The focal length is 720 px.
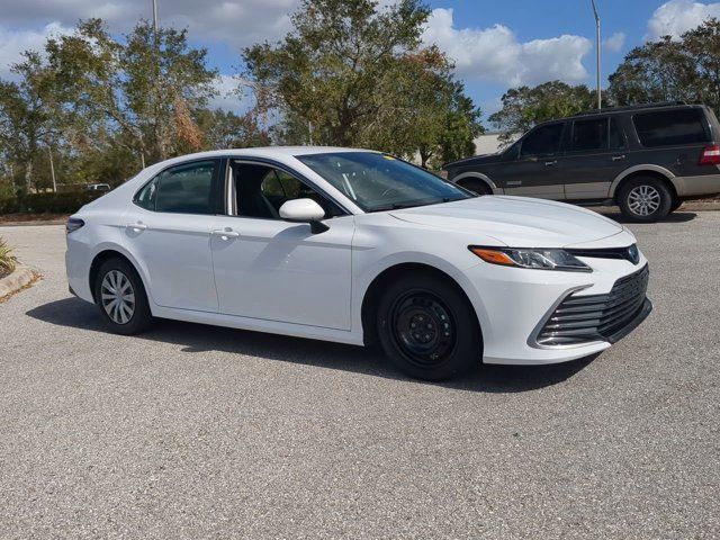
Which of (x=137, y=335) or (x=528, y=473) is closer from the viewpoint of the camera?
(x=528, y=473)

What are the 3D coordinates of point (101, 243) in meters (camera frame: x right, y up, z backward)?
(-2.25, 0.23, -6.27)

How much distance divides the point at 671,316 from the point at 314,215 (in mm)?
3119

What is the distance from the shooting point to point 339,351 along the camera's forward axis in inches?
217

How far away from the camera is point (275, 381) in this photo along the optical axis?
4.85 metres

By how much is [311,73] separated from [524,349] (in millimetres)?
15668

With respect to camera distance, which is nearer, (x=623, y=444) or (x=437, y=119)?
(x=623, y=444)

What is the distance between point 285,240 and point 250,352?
104cm

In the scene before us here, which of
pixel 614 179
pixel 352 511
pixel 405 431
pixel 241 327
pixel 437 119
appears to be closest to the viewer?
pixel 352 511

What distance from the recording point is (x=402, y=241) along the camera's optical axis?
179 inches

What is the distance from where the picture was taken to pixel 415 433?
3.85m

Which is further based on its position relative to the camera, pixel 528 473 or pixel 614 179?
pixel 614 179

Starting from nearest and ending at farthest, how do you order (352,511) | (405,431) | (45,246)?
1. (352,511)
2. (405,431)
3. (45,246)

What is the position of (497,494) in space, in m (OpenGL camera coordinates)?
(0.60, -0.98, -3.16)

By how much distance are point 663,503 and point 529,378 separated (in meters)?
1.66

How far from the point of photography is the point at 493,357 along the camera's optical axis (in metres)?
4.31

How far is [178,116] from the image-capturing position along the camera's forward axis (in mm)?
23750

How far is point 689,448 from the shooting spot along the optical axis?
11.4 ft

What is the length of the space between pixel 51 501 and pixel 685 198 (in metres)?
11.1

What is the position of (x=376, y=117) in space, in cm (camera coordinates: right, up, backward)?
(44, 412, -1947)

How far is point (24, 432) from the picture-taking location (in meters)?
4.20

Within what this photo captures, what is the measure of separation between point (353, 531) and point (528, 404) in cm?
163

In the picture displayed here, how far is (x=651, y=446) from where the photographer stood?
3.53m
